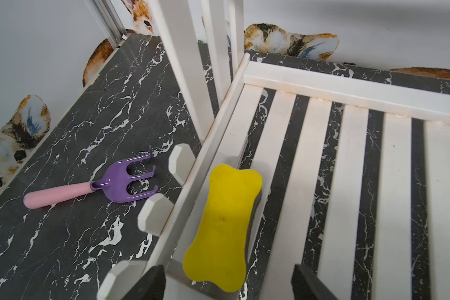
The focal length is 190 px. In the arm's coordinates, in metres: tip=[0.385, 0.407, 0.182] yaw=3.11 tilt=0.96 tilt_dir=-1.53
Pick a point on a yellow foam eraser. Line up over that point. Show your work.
Yellow foam eraser: pixel (215, 254)
Where the gripper would land: (232, 275)
Gap right in the picture ≈ -0.010 m
Gap up in the picture ≈ 0.011 m
Picture right, in the arm's axes = (cos(yaw), sin(yaw)) = (cos(3.11), sin(3.11)) = (-1.000, 0.032)
Picture up, in the arm's axes = (-sin(yaw), cos(yaw)) = (-0.032, -1.000)
Move = gap right × picture right + gap up × picture up = -0.010 × (-1.000, 0.032) + 0.011 × (-0.032, -1.000) = (0.010, -0.011) m
Target = tip + move = (0.385, 0.407) + (0.010, -0.011) = (0.395, 0.396) m
Distance to move = √(0.010² + (-0.011)²) = 0.015 m
Lined up before the move (within 0.02 m)? 0.015 < 0.02, so yes
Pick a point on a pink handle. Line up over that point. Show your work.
Pink handle: pixel (47, 196)
Where the gripper would land: (232, 275)
Gap right in the picture ≈ -0.306 m
Gap up in the picture ≈ 0.101 m
Picture right, in the arm's axes = (cos(yaw), sin(yaw)) = (cos(3.11), sin(3.11)) = (-1.000, 0.032)
Picture up, in the arm's axes = (-sin(yaw), cos(yaw)) = (-0.032, -1.000)
Move = gap right × picture right + gap up × picture up = -0.306 × (-1.000, 0.032) + 0.101 × (-0.032, -1.000) = (0.303, -0.111) m
Target = tip + move = (0.385, 0.407) + (0.303, -0.111) = (0.688, 0.296) m
Distance to move = √(0.303² + (-0.111)²) = 0.323 m
Lined up before the move (within 0.02 m)? 0.323 ≥ 0.02, so no
